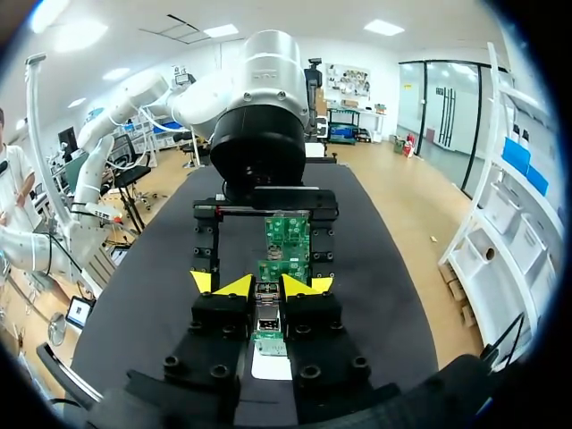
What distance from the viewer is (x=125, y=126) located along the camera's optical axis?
235.0 centimetres

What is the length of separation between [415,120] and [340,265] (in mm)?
4548

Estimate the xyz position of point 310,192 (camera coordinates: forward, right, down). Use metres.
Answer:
(0.158, 0.030, -0.014)

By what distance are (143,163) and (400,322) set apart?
3.311 meters

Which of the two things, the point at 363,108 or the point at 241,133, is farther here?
the point at 363,108

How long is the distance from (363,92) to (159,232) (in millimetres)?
4560

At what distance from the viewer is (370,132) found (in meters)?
3.689

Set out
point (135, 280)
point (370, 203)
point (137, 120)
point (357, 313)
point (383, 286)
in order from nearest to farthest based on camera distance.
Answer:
point (357, 313) < point (383, 286) < point (135, 280) < point (370, 203) < point (137, 120)

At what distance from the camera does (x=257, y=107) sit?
0.111 m

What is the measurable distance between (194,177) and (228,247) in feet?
1.500

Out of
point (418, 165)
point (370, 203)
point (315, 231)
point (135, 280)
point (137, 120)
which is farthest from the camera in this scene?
point (137, 120)

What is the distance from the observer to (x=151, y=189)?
2.382 meters

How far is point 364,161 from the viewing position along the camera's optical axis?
108.65 inches

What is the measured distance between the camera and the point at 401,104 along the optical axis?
3.278 meters

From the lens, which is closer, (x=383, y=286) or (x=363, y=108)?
(x=383, y=286)

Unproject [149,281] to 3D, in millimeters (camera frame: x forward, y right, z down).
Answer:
(325, -273, 158)

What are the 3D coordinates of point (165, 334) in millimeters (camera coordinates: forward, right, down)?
(231, -188, 218)

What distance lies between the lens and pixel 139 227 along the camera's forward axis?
1527 mm

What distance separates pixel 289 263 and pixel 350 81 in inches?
176.01

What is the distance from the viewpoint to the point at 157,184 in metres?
2.526

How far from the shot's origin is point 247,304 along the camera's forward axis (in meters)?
0.081

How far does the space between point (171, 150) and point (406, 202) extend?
494.6cm

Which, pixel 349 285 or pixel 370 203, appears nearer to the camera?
pixel 349 285
